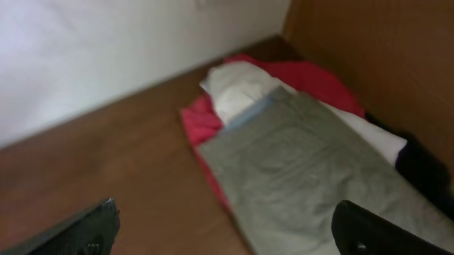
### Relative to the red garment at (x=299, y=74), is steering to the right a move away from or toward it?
toward

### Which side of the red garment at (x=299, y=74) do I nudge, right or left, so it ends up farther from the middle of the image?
left

